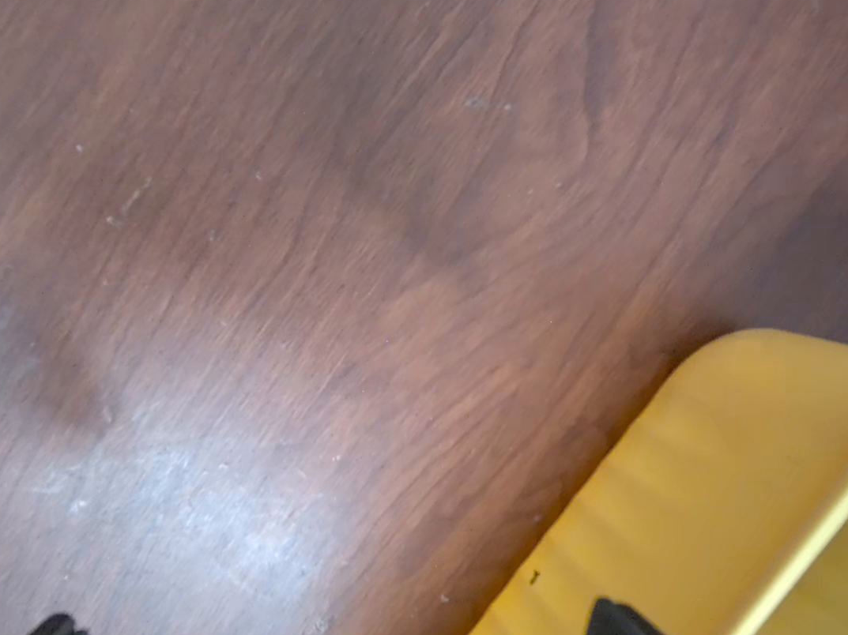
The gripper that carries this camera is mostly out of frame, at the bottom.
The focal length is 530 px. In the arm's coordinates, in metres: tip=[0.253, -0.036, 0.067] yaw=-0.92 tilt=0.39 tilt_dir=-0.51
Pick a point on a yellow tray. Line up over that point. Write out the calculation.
Yellow tray: at (822, 509)
Going straight down, the gripper lands at: (278, 457)
Offset right in the image ~ 0.125 m
Offset up in the image ~ -0.009 m
Image right, in the arm's axes = (cos(yaw), sin(yaw)) = (cos(-0.92), sin(-0.92)) = (0.606, -0.796)
Image up, in the arm's axes = (-sin(yaw), cos(yaw)) = (0.796, 0.606)
Move = offset right * image right + offset up * image up = 0.125 * (0.606, -0.796) + (-0.009) * (0.796, 0.606) = (0.069, -0.105) m
New position = tip + move = (0.253, -0.036) + (0.069, -0.105) = (0.322, -0.141) m
Distance to move = sqrt(0.069**2 + (-0.105)**2) = 0.126 m
Lined up before the move (within 0.02 m)? 0.126 >= 0.02, so no
